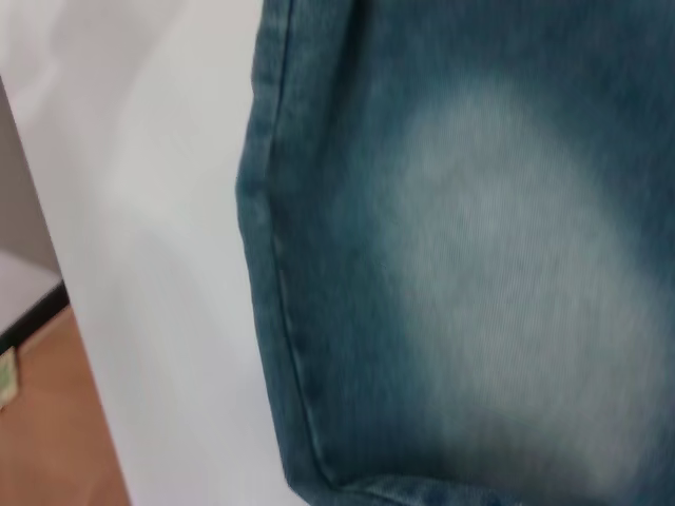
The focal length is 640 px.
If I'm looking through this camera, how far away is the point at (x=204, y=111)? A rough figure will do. 38cm.
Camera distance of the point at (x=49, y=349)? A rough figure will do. 134cm.
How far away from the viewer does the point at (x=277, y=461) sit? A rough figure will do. 28cm.
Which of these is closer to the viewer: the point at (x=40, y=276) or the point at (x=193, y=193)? The point at (x=193, y=193).
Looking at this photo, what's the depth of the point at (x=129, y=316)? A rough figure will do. 34cm.
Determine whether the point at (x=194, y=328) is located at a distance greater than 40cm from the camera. No.
